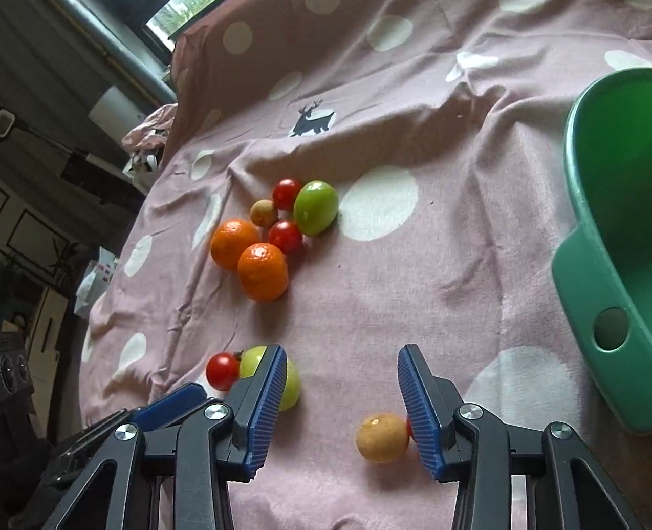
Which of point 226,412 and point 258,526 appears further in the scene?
point 258,526

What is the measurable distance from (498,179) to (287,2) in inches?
20.10

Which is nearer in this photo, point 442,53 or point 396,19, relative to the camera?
point 442,53

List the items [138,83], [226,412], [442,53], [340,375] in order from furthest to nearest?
[138,83] → [442,53] → [340,375] → [226,412]

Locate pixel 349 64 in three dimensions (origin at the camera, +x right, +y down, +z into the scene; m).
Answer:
(0.030, -0.283, 0.381)

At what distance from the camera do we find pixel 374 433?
0.131 m

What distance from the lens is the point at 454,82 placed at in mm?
219

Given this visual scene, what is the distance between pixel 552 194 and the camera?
0.135 meters

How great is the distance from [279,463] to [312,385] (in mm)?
55

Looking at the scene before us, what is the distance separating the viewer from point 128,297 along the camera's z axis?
388 mm

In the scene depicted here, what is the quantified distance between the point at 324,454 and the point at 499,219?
0.170 meters

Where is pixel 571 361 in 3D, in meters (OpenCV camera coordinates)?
(0.098, 0.039, 0.094)

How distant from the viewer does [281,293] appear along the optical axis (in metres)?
0.230

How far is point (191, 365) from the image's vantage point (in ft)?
0.797

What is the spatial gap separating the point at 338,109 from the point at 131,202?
1273 mm

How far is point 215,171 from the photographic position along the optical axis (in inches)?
16.60

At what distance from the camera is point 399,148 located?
0.244 m

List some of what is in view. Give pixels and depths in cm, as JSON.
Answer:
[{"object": "green bowl", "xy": [594, 247], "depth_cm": 7.1}, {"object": "small yellow fruit", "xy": [382, 437], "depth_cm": 12.9}]
